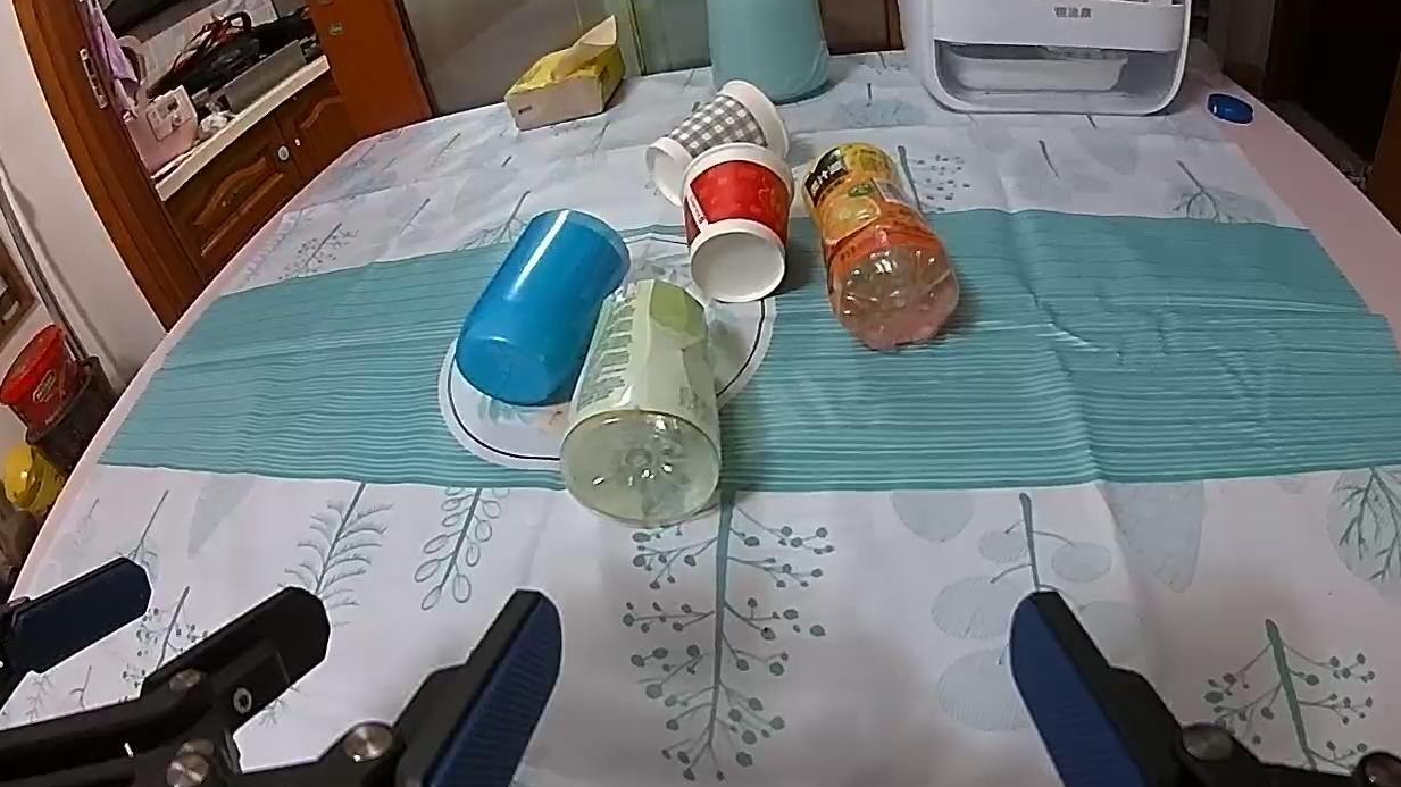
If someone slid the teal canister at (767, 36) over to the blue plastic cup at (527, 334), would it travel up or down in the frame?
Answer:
down
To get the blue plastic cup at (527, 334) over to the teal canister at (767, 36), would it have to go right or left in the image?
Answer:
right
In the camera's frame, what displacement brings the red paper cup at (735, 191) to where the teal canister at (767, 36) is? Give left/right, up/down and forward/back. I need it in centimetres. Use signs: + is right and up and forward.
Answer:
(1.1, 21.5, 18.8)
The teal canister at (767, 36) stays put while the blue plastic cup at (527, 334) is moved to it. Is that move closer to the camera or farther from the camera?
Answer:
farther
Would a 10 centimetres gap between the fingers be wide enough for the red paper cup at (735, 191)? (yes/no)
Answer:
Yes.
